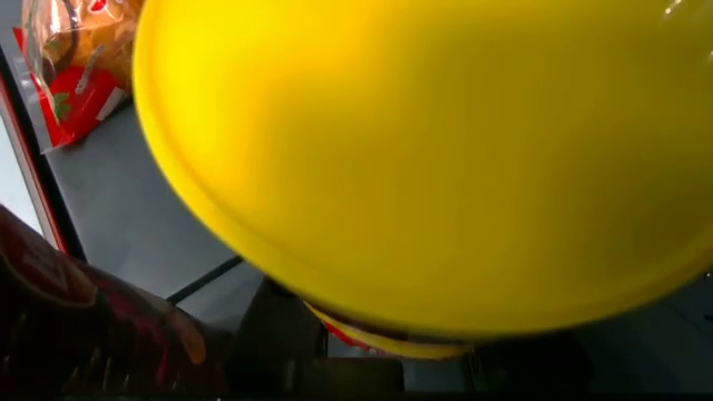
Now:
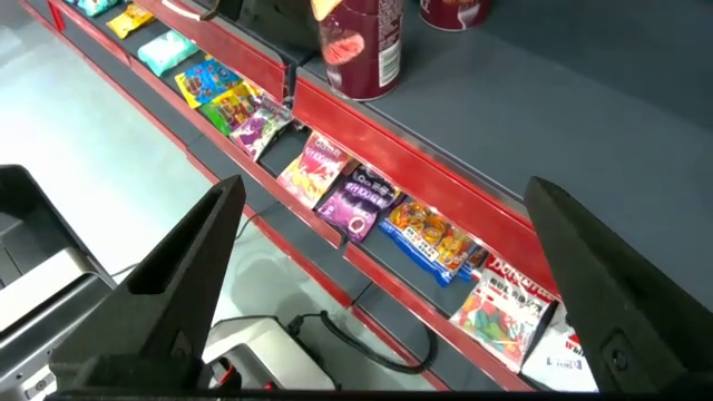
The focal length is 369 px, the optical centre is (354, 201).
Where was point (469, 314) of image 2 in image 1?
out of view
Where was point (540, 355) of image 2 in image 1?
out of view
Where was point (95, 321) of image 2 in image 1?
on the gripper
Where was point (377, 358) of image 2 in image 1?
out of view
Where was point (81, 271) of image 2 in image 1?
out of view
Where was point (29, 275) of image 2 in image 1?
out of view
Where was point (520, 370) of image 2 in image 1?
out of view
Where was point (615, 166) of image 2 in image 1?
out of view
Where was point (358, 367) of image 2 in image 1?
out of view
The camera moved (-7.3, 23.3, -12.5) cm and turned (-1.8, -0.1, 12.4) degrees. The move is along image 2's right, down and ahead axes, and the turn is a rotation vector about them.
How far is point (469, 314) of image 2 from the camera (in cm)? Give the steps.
Match in image 1: out of view, so can't triangulate
Depth ≈ 60.4 cm
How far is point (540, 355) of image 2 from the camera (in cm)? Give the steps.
Match in image 1: out of view, so can't triangulate
Depth ≈ 56.2 cm
